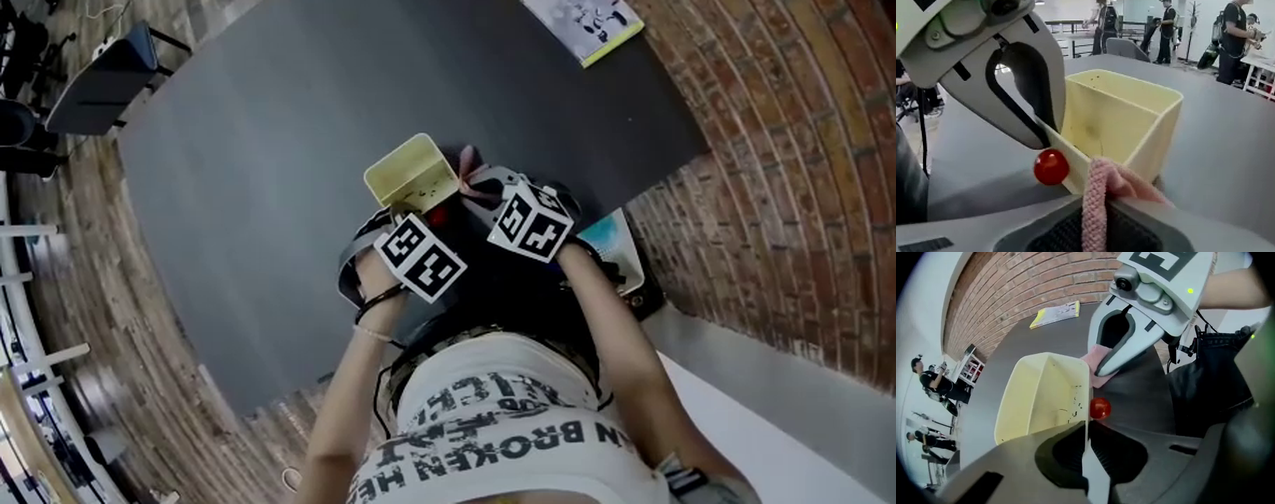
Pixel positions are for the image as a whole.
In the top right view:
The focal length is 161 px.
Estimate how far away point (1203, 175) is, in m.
0.184
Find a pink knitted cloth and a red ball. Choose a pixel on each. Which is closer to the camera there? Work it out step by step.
Pink knitted cloth: at (1096, 239), depth ≈ 6.1 cm
Red ball: at (1051, 166), depth ≈ 11.9 cm
Depths: 6.1 < 11.9
Closer to the camera: pink knitted cloth
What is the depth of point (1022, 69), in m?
0.147
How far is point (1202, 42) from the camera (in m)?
3.938
